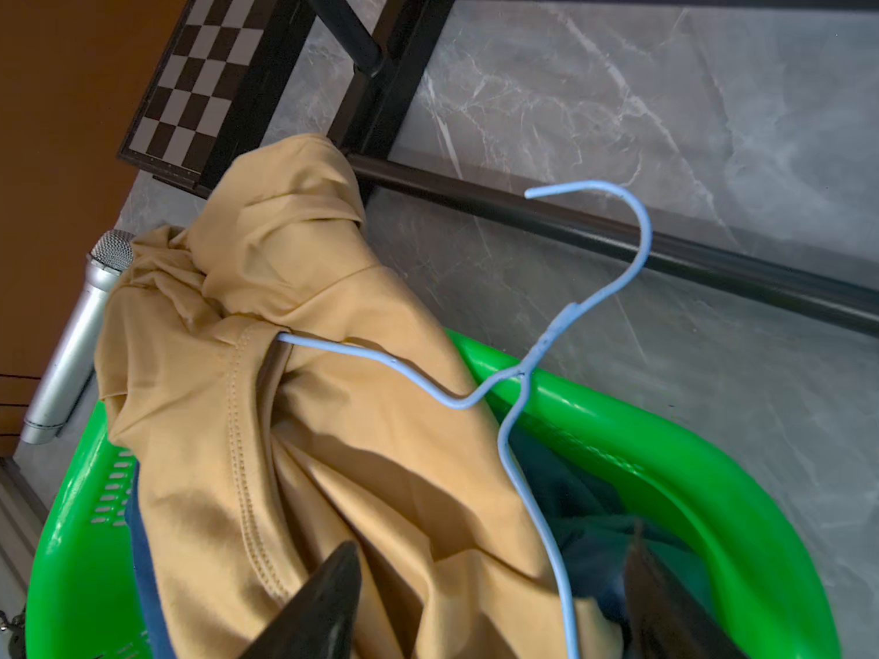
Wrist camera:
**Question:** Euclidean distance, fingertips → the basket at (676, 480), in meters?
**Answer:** around 0.075 m

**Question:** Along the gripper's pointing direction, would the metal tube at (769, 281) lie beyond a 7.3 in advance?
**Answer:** no

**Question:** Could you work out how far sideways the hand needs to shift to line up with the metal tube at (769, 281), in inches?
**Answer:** right: 5.3 in

